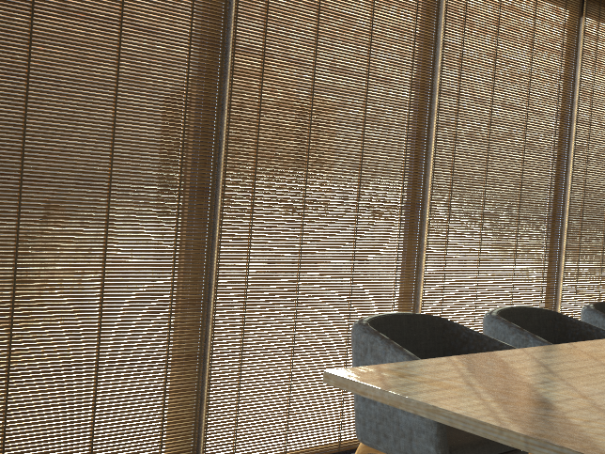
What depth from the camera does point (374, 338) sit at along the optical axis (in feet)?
11.3

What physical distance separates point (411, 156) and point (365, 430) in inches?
73.4

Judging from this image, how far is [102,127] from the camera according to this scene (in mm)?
3636

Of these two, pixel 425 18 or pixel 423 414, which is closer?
pixel 423 414

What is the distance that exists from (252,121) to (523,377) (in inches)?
79.9

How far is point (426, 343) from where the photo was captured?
3845mm

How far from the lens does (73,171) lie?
3573mm

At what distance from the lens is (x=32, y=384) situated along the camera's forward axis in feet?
11.6

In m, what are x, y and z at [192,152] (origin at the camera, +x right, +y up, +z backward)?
(-0.51, 0.34, -3.91)

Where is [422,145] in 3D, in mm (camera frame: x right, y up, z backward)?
(705, 482, -4864)

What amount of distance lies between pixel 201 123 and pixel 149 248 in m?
0.66

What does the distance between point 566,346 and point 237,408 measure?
67.8 inches

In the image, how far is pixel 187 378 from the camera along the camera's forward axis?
400 cm

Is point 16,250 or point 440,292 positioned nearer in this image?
point 16,250

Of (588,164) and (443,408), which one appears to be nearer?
(443,408)

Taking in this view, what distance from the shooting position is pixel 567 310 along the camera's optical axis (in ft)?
19.5

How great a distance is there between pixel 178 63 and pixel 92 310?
45.7 inches

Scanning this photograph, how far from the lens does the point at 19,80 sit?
3405 mm

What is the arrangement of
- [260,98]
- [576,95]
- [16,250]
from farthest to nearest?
[576,95], [260,98], [16,250]

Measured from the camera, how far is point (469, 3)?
5.02 metres

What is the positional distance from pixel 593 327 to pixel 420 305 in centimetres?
108

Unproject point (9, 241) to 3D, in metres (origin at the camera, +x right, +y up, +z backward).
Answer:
(-1.16, -0.06, -3.44)

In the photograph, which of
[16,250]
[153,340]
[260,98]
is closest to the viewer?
[16,250]
